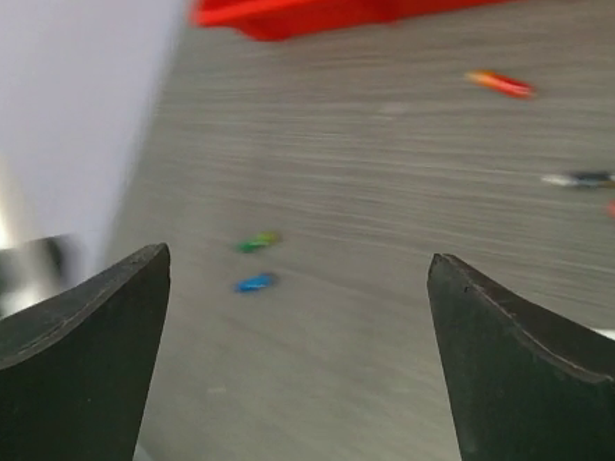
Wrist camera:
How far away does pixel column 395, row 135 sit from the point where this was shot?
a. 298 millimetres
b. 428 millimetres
b
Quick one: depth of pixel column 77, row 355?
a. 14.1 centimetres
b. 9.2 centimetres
b
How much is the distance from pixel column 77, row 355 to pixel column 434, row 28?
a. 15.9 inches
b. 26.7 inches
a
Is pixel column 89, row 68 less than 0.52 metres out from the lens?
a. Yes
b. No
b
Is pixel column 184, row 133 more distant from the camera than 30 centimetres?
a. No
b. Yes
b
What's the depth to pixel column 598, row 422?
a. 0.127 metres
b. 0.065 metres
b
